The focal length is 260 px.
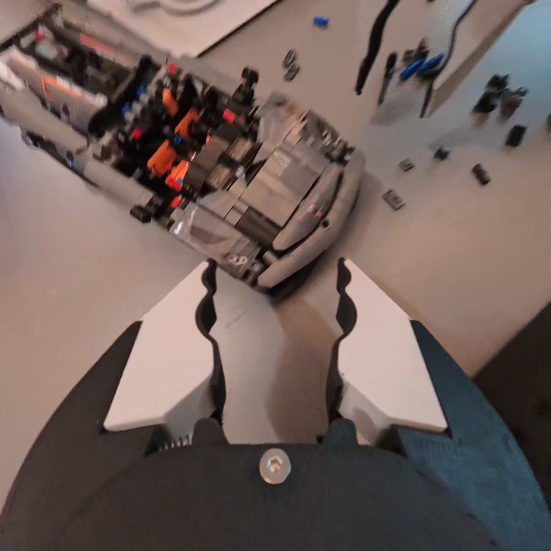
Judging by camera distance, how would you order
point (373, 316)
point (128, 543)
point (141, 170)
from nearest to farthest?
point (128, 543)
point (373, 316)
point (141, 170)

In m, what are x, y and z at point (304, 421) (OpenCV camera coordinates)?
(0.020, 0.099, 0.169)

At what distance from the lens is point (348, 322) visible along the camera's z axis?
0.313ft

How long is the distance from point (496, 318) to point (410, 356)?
14.5 centimetres

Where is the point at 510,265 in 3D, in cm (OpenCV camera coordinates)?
(16.5, -0.6, 17.9)

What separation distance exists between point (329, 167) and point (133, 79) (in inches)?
5.57

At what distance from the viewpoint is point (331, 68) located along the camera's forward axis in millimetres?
245

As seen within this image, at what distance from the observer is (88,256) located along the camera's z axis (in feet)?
0.74

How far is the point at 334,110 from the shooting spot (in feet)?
0.76

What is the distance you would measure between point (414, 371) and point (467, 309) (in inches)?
5.53

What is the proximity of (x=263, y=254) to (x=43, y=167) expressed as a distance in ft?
0.84

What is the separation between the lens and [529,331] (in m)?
0.16

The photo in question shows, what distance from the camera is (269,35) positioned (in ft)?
0.87

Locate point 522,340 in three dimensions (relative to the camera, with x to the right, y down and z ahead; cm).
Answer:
(15.4, 4.1, 15.7)

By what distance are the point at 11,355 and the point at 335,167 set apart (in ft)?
0.95

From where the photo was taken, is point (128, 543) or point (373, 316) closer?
point (128, 543)

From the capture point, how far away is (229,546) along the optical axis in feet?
0.12

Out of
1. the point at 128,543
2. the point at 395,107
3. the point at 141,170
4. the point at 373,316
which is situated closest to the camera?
the point at 128,543

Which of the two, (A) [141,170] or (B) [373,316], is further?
(A) [141,170]

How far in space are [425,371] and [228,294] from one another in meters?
0.15

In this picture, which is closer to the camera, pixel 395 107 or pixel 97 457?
pixel 97 457

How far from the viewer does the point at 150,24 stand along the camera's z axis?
28.7cm

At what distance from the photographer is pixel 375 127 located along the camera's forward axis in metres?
0.22
